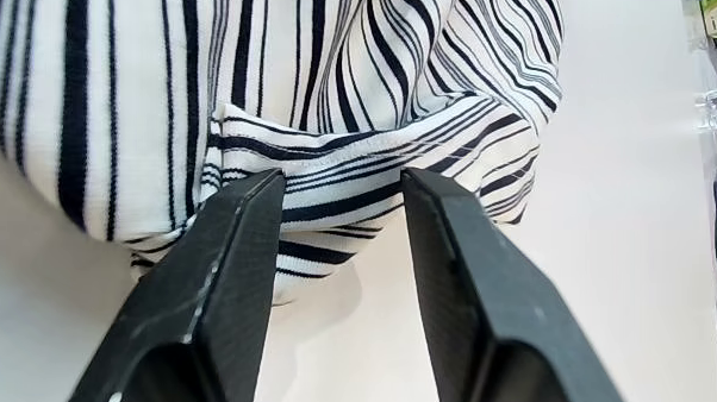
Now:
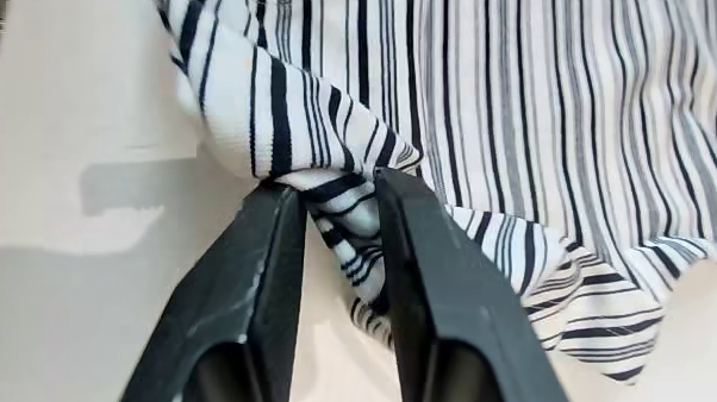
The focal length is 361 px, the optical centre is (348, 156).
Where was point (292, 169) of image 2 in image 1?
moved
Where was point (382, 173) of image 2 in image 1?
on the gripper
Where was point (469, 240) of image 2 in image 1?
on the gripper
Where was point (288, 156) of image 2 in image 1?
moved
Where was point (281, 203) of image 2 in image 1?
on the gripper
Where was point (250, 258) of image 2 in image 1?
on the gripper
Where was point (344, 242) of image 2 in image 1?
moved
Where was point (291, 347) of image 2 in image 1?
on the gripper
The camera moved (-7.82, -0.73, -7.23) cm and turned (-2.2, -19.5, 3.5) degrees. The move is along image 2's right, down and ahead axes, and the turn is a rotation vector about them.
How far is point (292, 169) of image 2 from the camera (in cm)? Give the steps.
In image 1: it moved, so can't triangulate
Depth by eye ≈ 8.4 cm
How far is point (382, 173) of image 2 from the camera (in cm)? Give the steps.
In image 1: it moves with the camera, so can't triangulate
Depth by eye ≈ 8.9 cm
